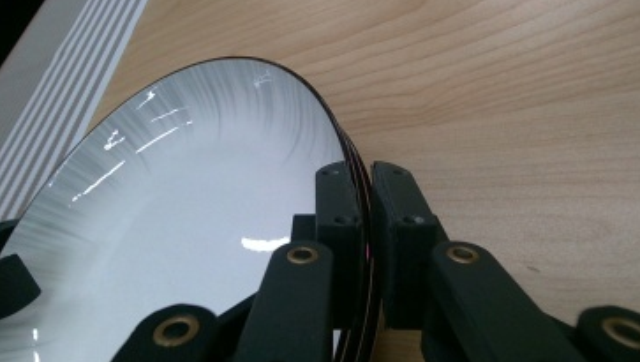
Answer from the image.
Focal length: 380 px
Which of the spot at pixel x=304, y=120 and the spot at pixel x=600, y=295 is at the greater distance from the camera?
spot at pixel x=304, y=120
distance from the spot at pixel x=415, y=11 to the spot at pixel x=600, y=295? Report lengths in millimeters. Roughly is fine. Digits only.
149
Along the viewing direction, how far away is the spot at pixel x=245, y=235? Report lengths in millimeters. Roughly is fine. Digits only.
153
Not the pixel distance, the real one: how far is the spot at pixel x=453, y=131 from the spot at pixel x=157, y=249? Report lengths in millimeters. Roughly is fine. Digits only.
141
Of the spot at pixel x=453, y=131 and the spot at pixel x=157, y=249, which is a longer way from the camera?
spot at pixel x=157, y=249
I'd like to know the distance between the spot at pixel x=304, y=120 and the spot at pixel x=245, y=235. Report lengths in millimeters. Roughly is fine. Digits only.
51
